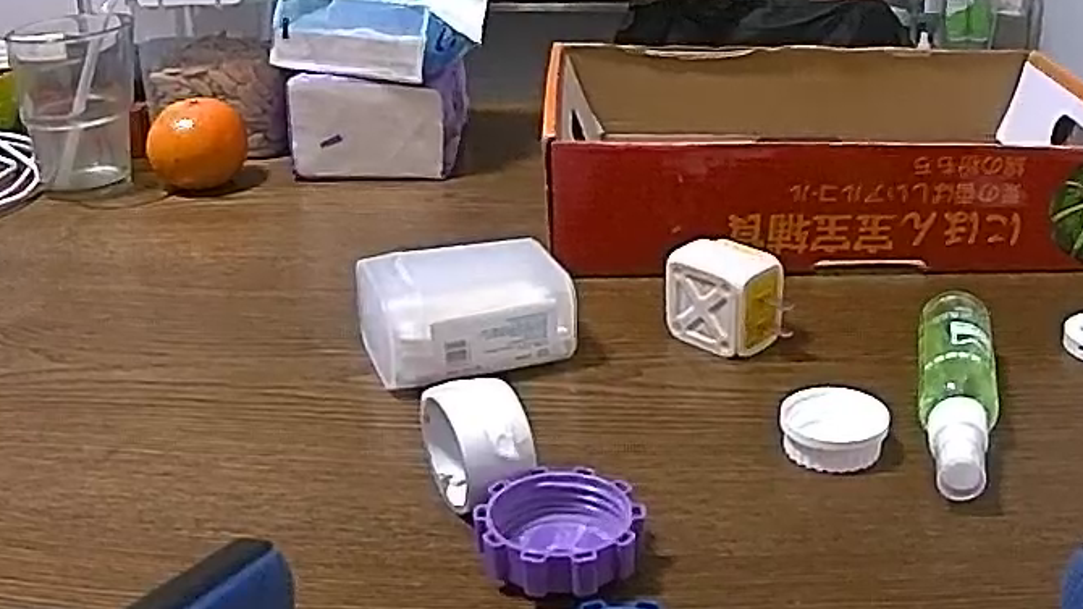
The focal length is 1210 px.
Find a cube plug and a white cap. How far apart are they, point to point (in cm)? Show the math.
Cube plug: pixel (724, 294), depth ≈ 51.4 cm
White cap: pixel (834, 428), depth ≈ 44.3 cm
Offset across the image ≈ 6.1 cm
Depth offset = 51.4 − 44.3 = 7.1 cm
Distance = √(offset across the image² + depth offset²) = √(6.1² + 7.1²) = 9.4 cm
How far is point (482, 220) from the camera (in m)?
0.68
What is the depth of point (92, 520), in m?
0.39
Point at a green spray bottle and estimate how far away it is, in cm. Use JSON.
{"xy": [956, 372], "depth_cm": 45.8}
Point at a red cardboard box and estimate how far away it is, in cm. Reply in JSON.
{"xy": [859, 186], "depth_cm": 59.2}
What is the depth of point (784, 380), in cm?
51.0
